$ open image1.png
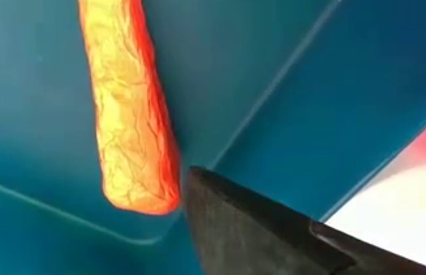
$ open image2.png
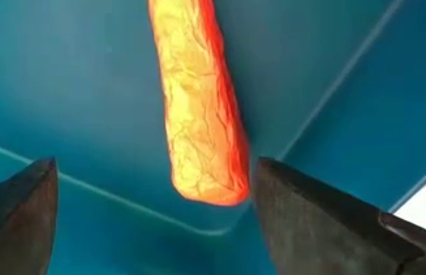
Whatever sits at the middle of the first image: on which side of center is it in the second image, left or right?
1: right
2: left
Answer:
1
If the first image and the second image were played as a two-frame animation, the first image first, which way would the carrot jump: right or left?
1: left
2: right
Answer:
2
